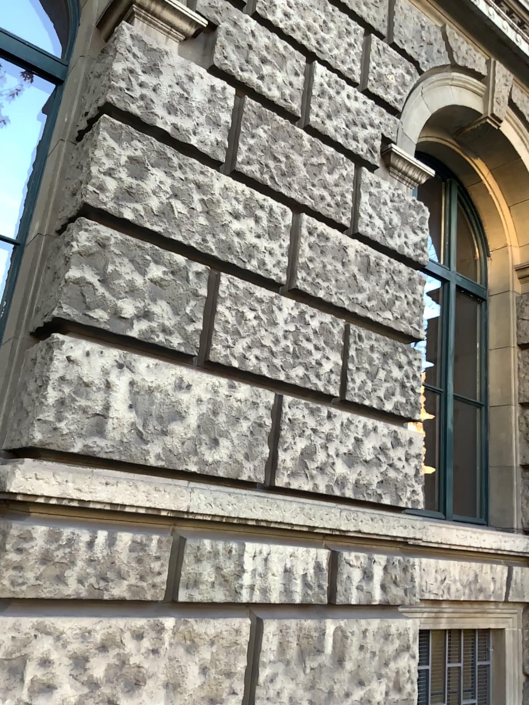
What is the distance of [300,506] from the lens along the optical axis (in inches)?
112

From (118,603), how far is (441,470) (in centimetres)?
299

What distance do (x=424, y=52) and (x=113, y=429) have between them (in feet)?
12.1

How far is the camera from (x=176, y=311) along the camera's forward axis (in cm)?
261

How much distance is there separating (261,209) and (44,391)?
4.80 ft

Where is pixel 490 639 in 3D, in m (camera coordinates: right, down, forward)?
(1.61, 2.08, 4.16)

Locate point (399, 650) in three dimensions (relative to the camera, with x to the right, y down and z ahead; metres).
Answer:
(0.71, 1.59, 3.07)

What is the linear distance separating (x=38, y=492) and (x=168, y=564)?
61 cm

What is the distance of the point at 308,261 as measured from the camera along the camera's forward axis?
3174 mm

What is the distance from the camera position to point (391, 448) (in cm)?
331

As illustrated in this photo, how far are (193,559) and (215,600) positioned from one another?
226mm

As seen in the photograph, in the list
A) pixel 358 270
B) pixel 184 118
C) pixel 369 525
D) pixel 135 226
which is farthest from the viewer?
pixel 358 270

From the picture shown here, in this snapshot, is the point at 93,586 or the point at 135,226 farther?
the point at 135,226

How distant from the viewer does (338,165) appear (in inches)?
137

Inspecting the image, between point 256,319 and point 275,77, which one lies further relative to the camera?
point 275,77

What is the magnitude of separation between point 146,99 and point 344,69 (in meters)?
1.54

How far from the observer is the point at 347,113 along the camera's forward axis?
3619 millimetres

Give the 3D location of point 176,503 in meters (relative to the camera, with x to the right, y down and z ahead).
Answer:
(-0.36, 0.66, 2.42)

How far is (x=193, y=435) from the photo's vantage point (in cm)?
255

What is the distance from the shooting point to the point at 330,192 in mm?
3395

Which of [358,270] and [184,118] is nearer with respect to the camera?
[184,118]

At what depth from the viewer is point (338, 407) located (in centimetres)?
314

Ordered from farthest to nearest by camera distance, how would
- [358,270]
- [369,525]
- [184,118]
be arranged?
[358,270], [369,525], [184,118]
